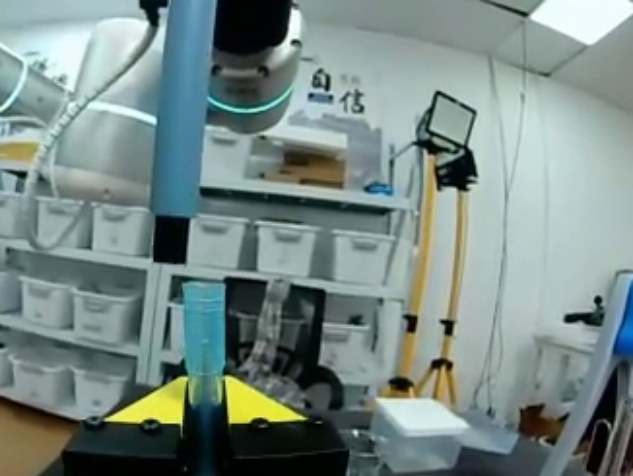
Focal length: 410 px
The spot at pixel (375, 74) — depth?
A) 120 centimetres
B) 253 centimetres
C) 57 centimetres
D) 27 centimetres
Answer:
B
Judging from the image, how far is the spot at pixel (375, 74) from the spot at pixel (387, 360)?
A) 286 centimetres
B) 174 centimetres
Answer:
B
200 centimetres — is the spot at pixel (548, 162) closer than that to the camera?
A) Yes
B) No
Answer:
B
How far away from the viewer does the spot at pixel (107, 226) sit?
A) 315 centimetres
B) 174 centimetres
Answer:
B
